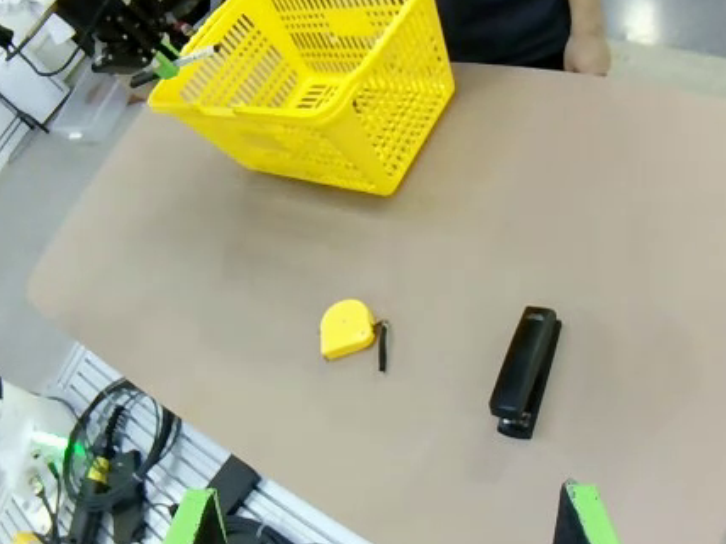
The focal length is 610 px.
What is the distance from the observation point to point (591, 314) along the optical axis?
1.832 ft

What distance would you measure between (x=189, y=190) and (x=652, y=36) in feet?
5.804

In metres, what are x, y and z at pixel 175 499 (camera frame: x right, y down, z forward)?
(-0.284, 0.337, 0.846)

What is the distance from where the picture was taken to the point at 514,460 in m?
0.522

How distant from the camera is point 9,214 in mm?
3468

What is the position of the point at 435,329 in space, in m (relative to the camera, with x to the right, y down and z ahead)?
(0.074, 0.059, 0.628)

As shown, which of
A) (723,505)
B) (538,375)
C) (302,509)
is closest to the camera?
(723,505)

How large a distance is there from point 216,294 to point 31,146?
381.5cm

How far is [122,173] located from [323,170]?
1.791ft

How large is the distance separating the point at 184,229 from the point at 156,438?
325mm

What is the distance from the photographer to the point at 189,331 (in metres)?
0.795

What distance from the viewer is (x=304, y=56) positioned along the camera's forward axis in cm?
90.9

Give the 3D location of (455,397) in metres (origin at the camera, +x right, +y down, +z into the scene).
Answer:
(0.089, 0.121, 0.579)

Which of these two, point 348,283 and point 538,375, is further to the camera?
point 348,283

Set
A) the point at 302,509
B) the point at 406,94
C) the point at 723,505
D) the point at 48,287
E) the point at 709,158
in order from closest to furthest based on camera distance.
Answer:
the point at 723,505, the point at 709,158, the point at 406,94, the point at 302,509, the point at 48,287

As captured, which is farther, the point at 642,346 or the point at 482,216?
the point at 482,216

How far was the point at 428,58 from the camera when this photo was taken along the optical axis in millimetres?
707

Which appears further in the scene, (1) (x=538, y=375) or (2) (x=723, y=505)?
(1) (x=538, y=375)

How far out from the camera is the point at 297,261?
76.6cm

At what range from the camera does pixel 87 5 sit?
50.0 centimetres

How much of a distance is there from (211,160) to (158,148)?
17.3cm

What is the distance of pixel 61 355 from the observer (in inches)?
95.65

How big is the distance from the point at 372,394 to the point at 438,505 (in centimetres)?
14.1
